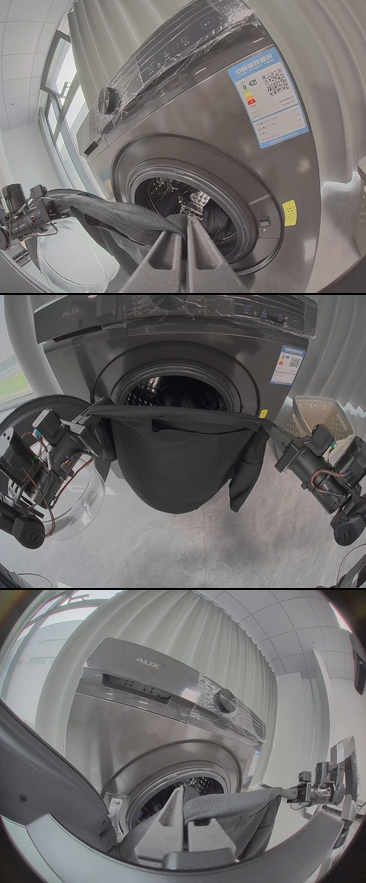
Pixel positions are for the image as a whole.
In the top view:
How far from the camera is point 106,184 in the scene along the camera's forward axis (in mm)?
394

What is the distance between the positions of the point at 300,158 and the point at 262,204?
94 millimetres

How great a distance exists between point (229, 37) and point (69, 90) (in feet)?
7.970

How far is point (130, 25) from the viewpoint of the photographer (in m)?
0.687

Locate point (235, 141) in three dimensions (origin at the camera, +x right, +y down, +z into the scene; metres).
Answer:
(0.070, -0.007, 0.174)

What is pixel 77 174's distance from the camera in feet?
7.128

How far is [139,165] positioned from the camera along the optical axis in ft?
0.959

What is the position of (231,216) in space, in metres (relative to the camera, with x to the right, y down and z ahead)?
(0.088, 0.126, 0.217)

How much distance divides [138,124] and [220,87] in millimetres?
156

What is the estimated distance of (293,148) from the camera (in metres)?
0.140

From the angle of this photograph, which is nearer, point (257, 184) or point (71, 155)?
point (257, 184)

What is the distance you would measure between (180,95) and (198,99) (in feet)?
0.093

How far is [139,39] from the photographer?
27.69 inches

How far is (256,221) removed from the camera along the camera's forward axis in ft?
0.660

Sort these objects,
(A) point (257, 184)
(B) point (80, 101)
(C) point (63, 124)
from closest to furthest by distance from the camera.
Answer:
(A) point (257, 184), (B) point (80, 101), (C) point (63, 124)

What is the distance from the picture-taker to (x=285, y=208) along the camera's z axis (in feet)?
0.536

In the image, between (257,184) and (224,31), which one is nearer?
(224,31)
